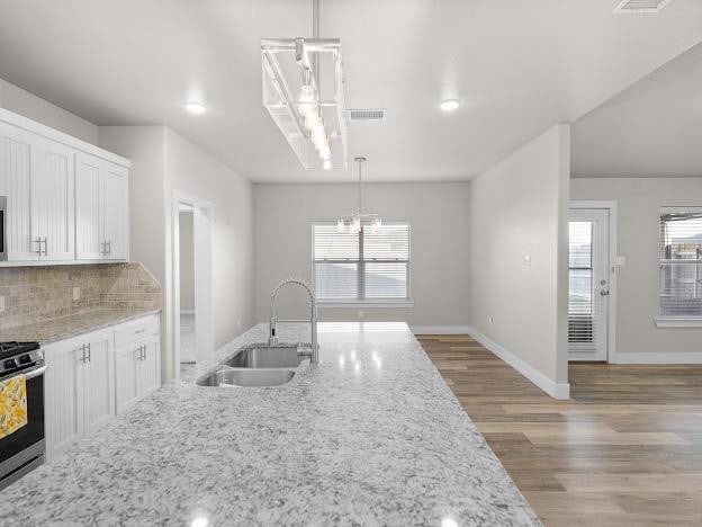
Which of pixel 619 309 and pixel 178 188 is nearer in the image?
pixel 178 188

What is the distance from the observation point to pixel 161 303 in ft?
13.2

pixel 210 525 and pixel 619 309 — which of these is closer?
pixel 210 525

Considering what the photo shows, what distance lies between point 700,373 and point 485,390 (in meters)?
2.91

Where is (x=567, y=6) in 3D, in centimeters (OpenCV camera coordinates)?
(107, -126, 212)

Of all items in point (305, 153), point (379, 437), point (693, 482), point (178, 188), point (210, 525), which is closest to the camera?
point (210, 525)

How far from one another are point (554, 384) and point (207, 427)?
3.92m

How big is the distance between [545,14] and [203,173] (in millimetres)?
3927

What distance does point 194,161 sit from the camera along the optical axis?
15.6 ft

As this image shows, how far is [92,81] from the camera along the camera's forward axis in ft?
9.96

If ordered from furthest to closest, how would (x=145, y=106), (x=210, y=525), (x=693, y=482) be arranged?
(x=145, y=106) > (x=693, y=482) > (x=210, y=525)

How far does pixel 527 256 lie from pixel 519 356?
1.23 meters

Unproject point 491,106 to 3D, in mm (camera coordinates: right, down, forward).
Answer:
(1174, -1316, 3615)

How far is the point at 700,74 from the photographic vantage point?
3.08 metres

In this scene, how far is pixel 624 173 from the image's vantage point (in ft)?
18.2

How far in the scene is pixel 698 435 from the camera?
11.3ft

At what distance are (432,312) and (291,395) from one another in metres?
6.17

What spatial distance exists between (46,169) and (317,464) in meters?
2.98

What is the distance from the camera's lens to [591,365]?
5.64 metres

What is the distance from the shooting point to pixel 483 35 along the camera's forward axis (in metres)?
2.41

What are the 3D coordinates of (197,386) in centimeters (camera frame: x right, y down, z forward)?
(-59, 48, 167)

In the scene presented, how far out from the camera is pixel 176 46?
8.32 ft

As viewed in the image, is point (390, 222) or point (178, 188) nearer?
point (178, 188)
